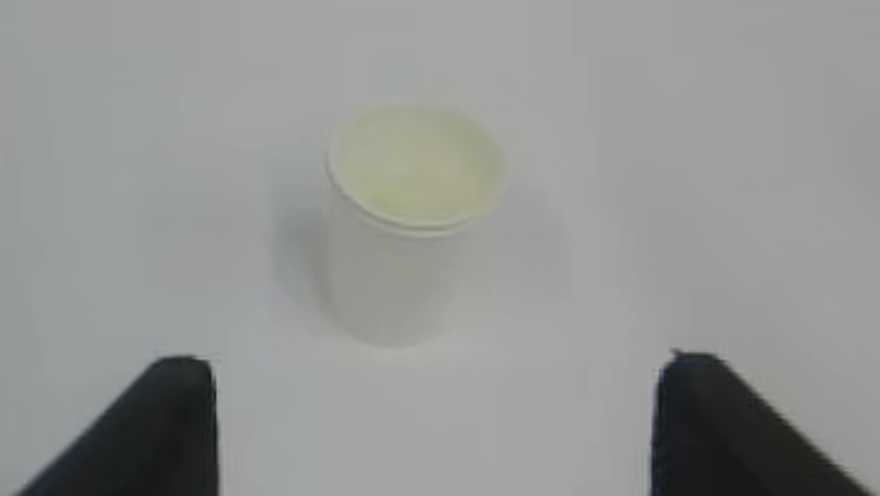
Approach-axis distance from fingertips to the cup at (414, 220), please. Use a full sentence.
Counting only the direction the gripper points, the cup at (414, 220) is ahead of the jaw tips by 33.7 centimeters.

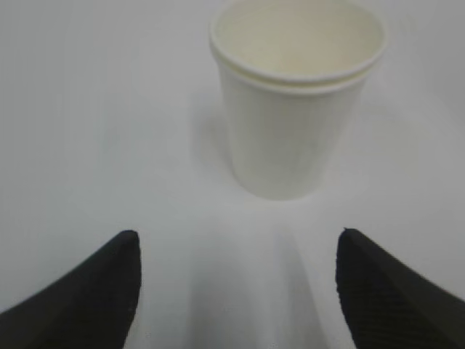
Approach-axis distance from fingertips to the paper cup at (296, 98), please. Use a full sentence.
Counting only the direction the gripper points, the paper cup at (296, 98) is ahead of the jaw tips by 2.7 centimeters.

